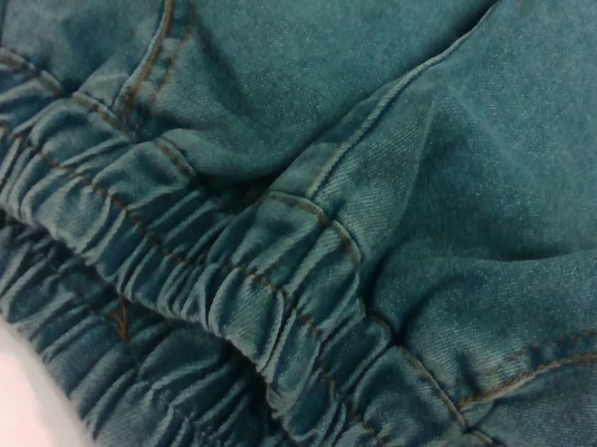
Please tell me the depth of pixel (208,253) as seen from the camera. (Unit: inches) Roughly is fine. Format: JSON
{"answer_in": 7}
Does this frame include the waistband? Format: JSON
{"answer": true}
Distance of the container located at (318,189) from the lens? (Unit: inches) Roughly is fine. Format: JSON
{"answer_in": null}
